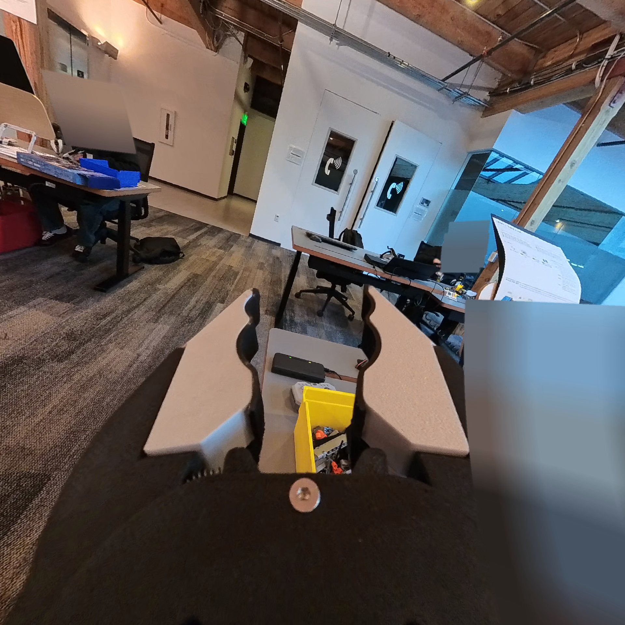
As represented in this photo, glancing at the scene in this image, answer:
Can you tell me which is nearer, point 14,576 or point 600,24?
point 14,576

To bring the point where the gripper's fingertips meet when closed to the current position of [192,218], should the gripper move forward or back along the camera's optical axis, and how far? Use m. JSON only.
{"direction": "forward", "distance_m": 4.327}

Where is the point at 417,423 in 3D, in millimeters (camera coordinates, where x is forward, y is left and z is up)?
(67, -27, -28)

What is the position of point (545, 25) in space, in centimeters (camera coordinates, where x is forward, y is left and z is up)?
(288.8, -256.5, 316.4)

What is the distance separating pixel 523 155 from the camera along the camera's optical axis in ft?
12.530

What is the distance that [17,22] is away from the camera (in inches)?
75.01

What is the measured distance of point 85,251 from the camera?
210.5 cm

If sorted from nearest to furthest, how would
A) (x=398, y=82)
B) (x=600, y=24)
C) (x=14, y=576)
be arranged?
(x=14, y=576) < (x=600, y=24) < (x=398, y=82)

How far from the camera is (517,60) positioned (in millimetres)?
3298

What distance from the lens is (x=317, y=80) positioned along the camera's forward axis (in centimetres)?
372.9

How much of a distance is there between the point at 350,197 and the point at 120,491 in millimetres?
4882

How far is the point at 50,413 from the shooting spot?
3.448 feet

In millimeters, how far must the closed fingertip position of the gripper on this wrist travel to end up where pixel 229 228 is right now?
5026

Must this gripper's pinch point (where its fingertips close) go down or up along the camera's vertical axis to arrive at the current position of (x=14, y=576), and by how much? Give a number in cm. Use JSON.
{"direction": "down", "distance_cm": 69.8}

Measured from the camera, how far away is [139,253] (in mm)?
2461

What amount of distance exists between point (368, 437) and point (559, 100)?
15.762ft

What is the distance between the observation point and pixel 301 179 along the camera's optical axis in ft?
14.089

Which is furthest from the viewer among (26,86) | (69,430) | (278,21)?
(278,21)

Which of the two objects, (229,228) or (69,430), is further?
(229,228)

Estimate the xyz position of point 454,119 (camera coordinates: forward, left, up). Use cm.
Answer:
(408.9, -221.6, 300.3)

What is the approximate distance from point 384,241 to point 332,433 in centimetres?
477.4

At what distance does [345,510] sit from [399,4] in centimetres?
471.4

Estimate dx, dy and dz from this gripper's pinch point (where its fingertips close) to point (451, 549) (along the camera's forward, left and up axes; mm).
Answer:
(-109, -24, -54)

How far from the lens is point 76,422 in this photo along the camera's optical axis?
1.053 metres

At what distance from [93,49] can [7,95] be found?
575.5cm

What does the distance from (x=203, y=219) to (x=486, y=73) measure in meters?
4.884

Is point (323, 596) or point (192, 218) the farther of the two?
point (192, 218)
